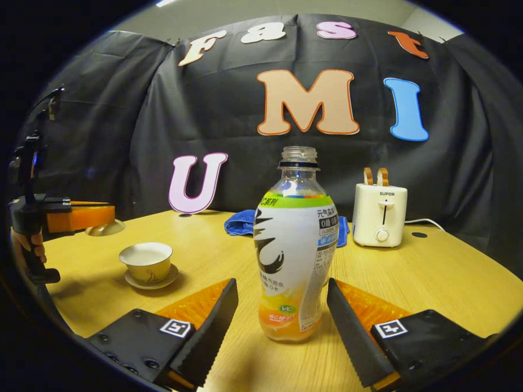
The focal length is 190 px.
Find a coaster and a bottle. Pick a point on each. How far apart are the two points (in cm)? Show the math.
Coaster: at (172, 274), depth ≈ 24.1 cm
Bottle: at (296, 219), depth ≈ 11.0 cm
Gap in the image plane ≈ 22.6 cm
Depth gap = 24.1 - 11.0 = 13.1 cm
Total distance = √(gap in the image plane² + depth gap²) = √(22.6² + 13.1²) = 26.1 cm
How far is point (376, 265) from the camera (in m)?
0.34
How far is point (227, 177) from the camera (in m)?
0.77
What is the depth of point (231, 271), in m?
0.31
